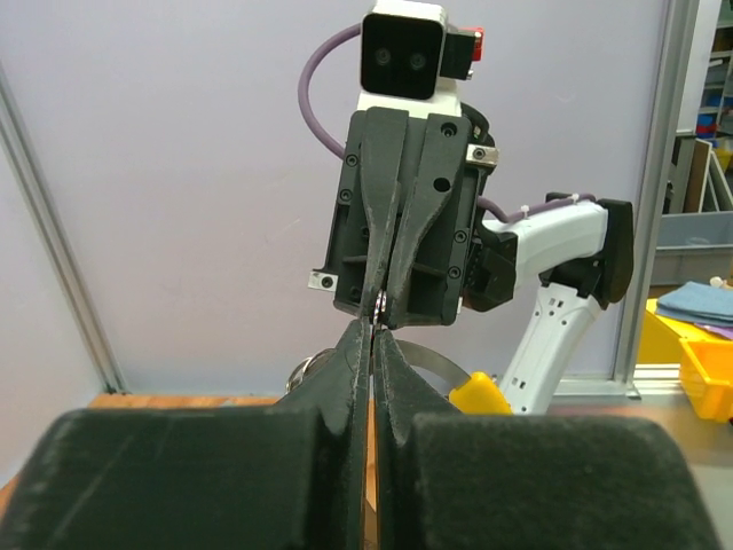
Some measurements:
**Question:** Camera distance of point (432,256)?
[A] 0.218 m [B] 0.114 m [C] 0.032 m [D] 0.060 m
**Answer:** [A] 0.218 m

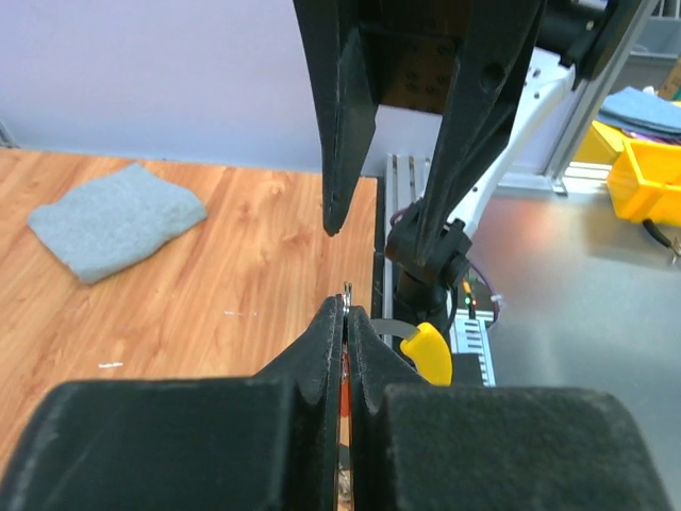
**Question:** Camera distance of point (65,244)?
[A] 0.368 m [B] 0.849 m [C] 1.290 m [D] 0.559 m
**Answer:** [D] 0.559 m

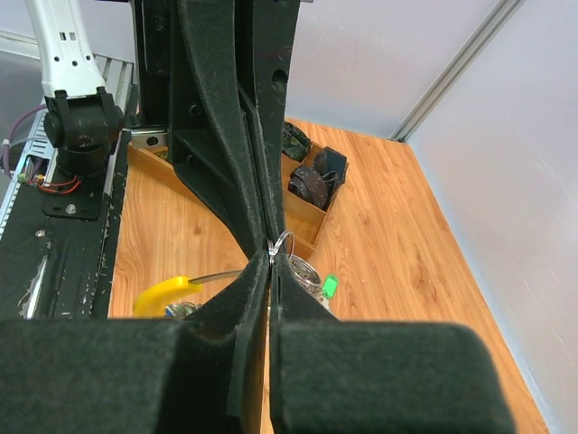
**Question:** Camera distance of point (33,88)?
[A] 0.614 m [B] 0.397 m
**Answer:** [A] 0.614 m

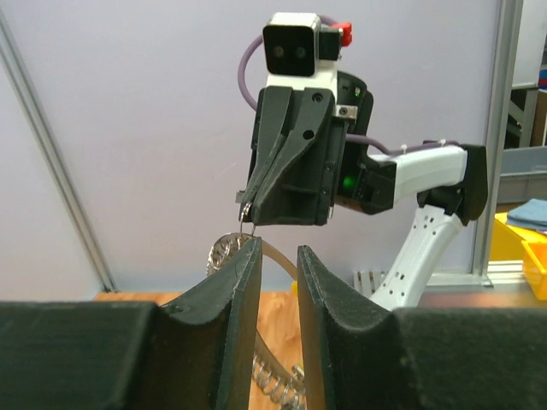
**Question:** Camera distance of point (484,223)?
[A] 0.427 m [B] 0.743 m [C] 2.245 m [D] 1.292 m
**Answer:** [B] 0.743 m

